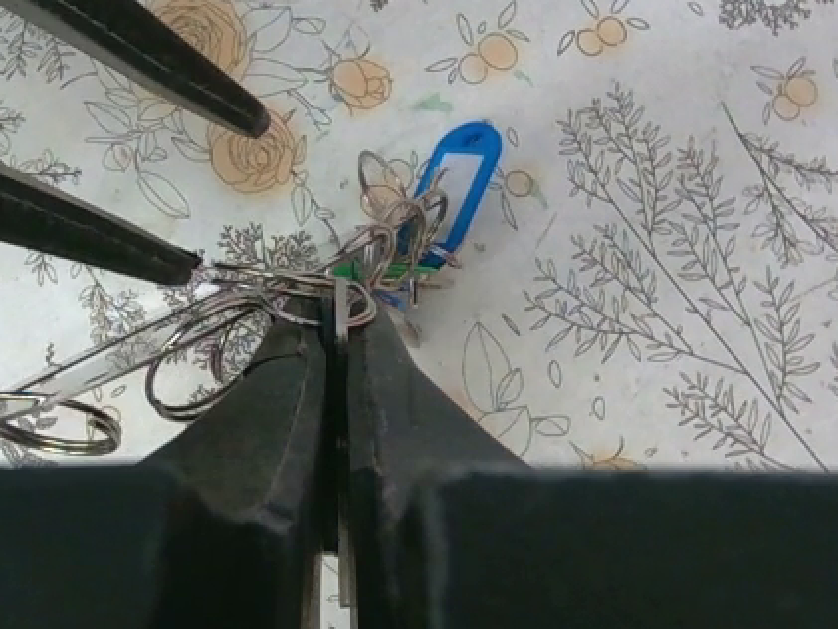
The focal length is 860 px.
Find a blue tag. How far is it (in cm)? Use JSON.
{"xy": [472, 140], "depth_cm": 26.4}
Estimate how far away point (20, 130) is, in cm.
26.9
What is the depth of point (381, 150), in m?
0.27
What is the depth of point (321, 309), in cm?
13.5
